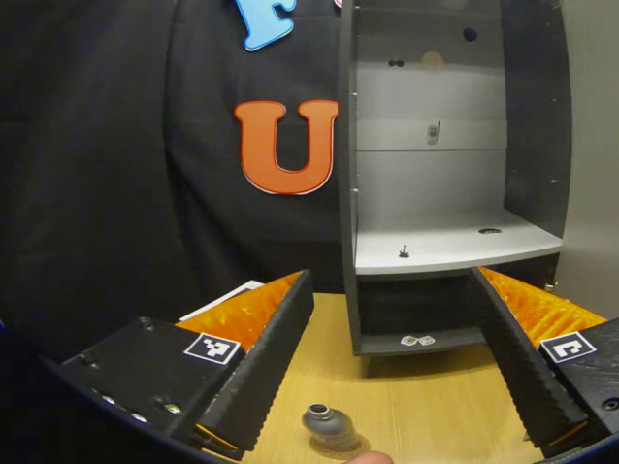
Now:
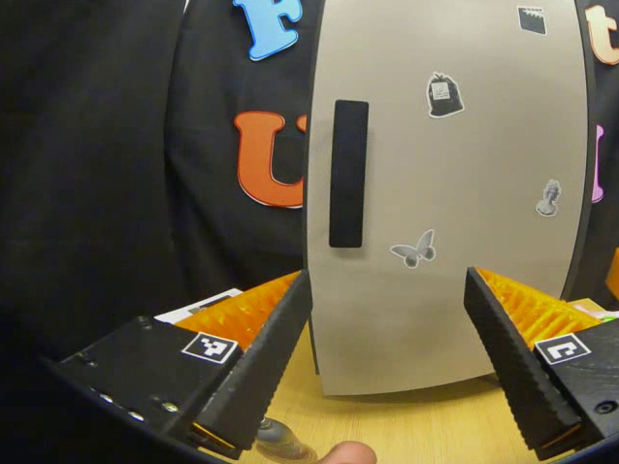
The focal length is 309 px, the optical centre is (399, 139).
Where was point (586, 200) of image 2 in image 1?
moved
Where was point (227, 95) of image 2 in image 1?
[225, 87]
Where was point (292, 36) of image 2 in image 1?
[287, 25]
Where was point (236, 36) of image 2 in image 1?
[229, 27]
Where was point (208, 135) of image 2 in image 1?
[208, 128]
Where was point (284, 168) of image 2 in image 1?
[289, 155]
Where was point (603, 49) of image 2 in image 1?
hidden
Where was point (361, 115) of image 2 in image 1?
moved
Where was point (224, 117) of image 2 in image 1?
[224, 109]
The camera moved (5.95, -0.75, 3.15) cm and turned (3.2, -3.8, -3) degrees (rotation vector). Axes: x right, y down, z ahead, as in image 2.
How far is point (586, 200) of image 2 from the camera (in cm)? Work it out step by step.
Match in image 1: it moved, so can't triangulate
Estimated depth ≈ 36.5 cm
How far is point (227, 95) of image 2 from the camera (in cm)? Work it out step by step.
Match in image 1: (225, 87)
Lens distortion: too large to triangulate
Estimated depth ≈ 79.5 cm
